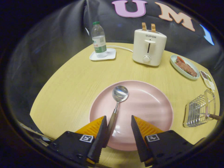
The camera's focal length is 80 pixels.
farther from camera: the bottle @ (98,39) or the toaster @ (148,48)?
bottle
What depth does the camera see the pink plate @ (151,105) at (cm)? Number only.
18.6
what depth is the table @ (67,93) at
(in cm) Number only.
26.6
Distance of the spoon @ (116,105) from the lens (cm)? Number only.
19.7
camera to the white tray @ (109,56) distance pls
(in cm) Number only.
40.7
